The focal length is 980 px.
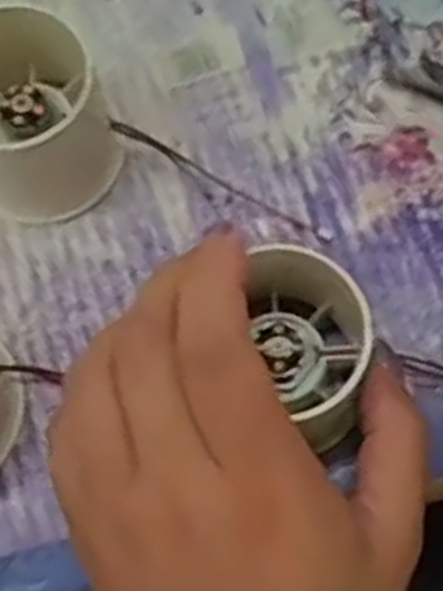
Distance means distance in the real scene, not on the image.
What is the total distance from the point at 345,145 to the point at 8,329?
130 millimetres

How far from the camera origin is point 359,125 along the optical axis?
0.340 metres

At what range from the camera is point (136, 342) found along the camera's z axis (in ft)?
0.865

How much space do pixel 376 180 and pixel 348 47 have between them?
52 millimetres

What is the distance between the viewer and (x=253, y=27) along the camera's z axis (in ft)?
1.159

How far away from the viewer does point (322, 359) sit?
297 mm

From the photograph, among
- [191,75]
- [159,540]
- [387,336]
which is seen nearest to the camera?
[159,540]

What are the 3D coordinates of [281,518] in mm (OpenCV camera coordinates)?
(15, 56, 246)

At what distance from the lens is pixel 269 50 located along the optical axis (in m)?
0.350

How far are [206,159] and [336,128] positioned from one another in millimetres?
47

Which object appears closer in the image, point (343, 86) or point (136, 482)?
point (136, 482)

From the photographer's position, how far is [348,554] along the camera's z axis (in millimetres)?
259

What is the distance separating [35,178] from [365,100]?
11.8cm

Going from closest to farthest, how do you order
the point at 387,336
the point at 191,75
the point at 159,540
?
the point at 159,540 → the point at 387,336 → the point at 191,75

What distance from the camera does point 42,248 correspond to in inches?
13.11

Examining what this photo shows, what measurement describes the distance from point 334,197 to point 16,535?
0.492 ft

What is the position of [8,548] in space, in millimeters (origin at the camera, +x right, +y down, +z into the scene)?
(-65, 77, 304)

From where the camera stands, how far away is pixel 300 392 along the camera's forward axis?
0.295 meters

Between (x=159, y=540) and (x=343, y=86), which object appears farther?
(x=343, y=86)

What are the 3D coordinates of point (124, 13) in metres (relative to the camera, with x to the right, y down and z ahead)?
(-0.036, -0.104, 0.359)

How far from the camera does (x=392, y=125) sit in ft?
1.113
